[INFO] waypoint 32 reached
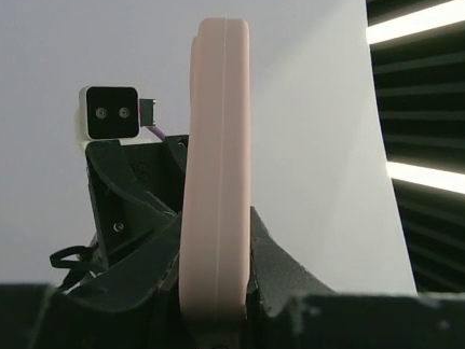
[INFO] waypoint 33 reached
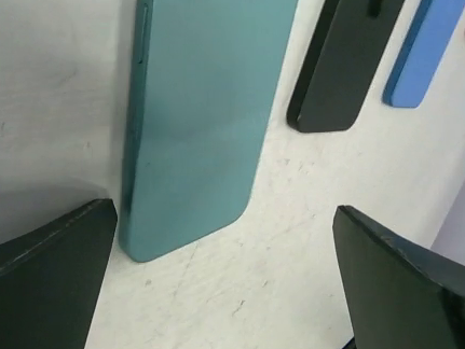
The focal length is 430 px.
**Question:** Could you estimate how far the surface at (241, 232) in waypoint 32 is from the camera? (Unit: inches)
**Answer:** 3.4

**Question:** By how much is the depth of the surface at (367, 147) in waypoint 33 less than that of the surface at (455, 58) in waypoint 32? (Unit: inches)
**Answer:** 70.5

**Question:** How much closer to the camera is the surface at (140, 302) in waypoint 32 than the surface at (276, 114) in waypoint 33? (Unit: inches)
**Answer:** 5.7

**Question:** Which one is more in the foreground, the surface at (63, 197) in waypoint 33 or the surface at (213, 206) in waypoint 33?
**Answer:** surface at (63, 197) in waypoint 33

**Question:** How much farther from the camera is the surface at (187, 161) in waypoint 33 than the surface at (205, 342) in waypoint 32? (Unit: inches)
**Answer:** 2.7

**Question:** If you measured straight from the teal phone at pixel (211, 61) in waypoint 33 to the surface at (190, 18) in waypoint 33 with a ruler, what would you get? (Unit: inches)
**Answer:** 0.8

